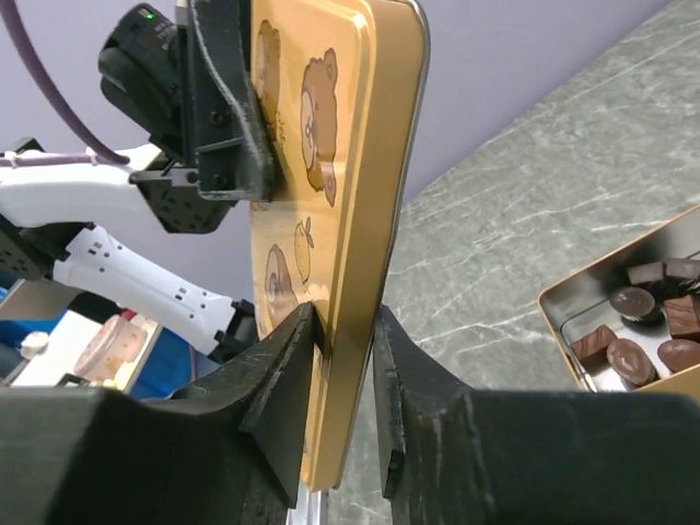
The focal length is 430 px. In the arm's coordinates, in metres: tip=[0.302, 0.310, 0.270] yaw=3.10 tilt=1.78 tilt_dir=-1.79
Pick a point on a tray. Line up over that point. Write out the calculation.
Tray: at (574, 306)
Going straight down, the gripper lands at: (342, 313)
Gap right in the picture ≈ 0.054 m
Gap up in the picture ≈ 0.176 m
Picture right, in the arm's axes = (cos(yaw), sin(yaw)) = (cos(3.10), sin(3.10)) = (-0.999, 0.042)
Picture up, in the arm's axes = (-sin(yaw), cos(yaw)) = (-0.042, -0.999)
Move = gap right * picture right + gap up * picture up = 0.054 * (-0.999, 0.042) + 0.176 * (-0.042, -0.999) = (-0.061, -0.174) m
New position = tip + move = (0.302, 0.310) + (-0.061, -0.174) = (0.241, 0.136) m
Distance to move = sqrt((-0.061)^2 + (-0.174)^2) = 0.184 m
Lined up to begin with (within 0.02 m)? 0.184 >= 0.02, so no
